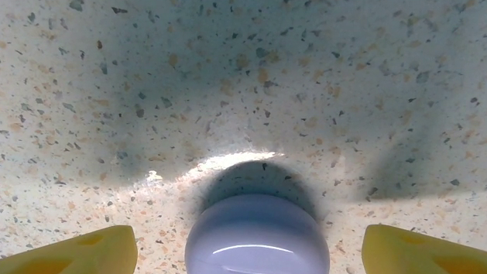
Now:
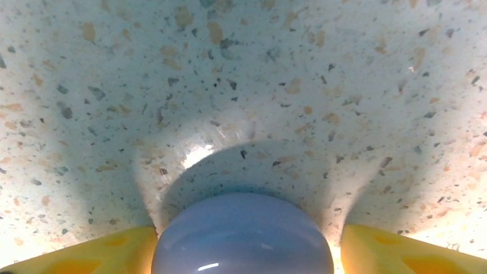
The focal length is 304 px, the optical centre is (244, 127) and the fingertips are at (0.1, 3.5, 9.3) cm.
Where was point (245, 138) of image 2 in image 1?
[268, 154]
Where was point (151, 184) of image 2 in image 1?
[188, 177]
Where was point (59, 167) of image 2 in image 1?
[121, 152]
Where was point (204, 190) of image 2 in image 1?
[227, 189]
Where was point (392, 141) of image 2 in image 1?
[379, 175]
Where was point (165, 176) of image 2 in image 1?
[200, 173]
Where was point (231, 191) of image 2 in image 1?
[249, 193]
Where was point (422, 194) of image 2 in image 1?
[398, 222]
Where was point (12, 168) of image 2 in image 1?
[85, 146]
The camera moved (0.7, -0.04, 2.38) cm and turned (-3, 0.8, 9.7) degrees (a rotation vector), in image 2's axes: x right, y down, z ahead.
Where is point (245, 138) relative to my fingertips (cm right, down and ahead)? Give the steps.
Match in image 1: (268, 154)
Lens distortion: small
Corrected for the turn = (268, 154) rotated by (3, -0.8, -9.7) degrees = (267, 134)
Shift in x = 267 - 245 = 22 px
Pixels from centre = 267 - 244 = 23 px
Depth = (focal length · move right - pixels from centre · move ahead) / shift = (304 · 0.7 - 23 · 2.38) / 22 = (212.8 - 54.74) / 22 = 158.06 / 22 = 7.2 cm
Right of the camera = (x - centre x) · depth / focal length = (245 - 244) · 7.2 / 304 = 0.0 cm
Down from the camera = (y - centre y) · depth / focal length = (138 - 127) · 7.2 / 304 = 0.3 cm
Offset = (right, down, depth) - fingertips = (0.0, 0.3, 7.2) - (0.1, 3.5, 9.3) = (-0.1, -3.2, -2.1) cm
Would closing now pinch that exact spot? no
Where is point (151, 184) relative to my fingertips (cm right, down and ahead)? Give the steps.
Match in image 1: (188, 177)
Lens distortion: small
Corrected for the turn = (188, 177) rotated by (3, -0.8, -9.7) degrees = (192, 170)
Shift in x = 192 - 151 = 41 px
Pixels from centre = 192 - 244 = -52 px
Depth = (focal length · move right - pixels from centre · move ahead) / shift = (304 · 0.7 - (-52) · 2.38) / 41 = (212.8 - (-123.76)) / 41 = 336.56 / 41 = 8.2 cm
Right of the camera = (x - centre x) · depth / focal length = (151 - 244) · 8.2 / 304 = -2.5 cm
Down from the camera = (y - centre y) · depth / focal length = (184 - 127) · 8.2 / 304 = 1.5 cm
Offset = (right, down, depth) - fingertips = (-2.5, 1.5, 8.2) - (0.1, 3.5, 9.3) = (-2.6, -2.0, -1.1) cm
Would closing now pinch that exact spot? no
